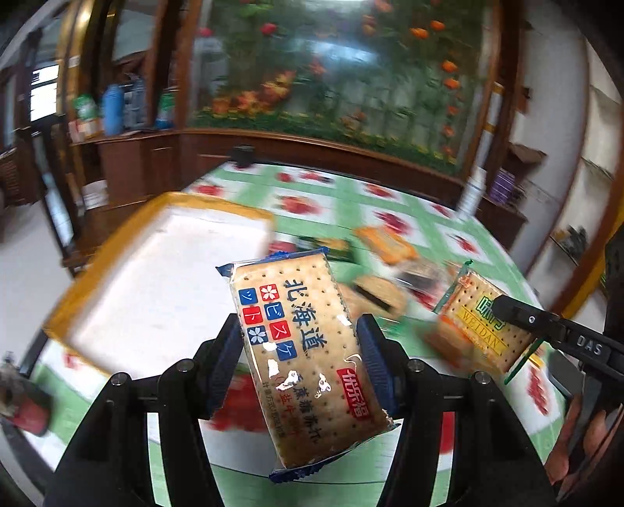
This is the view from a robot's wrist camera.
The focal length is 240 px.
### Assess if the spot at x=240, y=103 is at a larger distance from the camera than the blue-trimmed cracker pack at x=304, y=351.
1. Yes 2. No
1. Yes

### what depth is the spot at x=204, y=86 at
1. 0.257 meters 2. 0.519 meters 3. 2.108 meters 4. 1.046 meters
4. 1.046 meters

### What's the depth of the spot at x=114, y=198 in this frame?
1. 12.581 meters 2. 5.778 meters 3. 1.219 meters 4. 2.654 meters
3. 1.219 meters

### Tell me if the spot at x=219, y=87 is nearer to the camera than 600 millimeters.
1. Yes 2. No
2. No

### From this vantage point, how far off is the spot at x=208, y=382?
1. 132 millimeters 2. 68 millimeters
2. 68 millimeters

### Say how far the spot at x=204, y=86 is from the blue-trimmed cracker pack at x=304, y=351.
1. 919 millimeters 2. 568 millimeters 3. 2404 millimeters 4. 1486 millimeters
4. 1486 millimeters

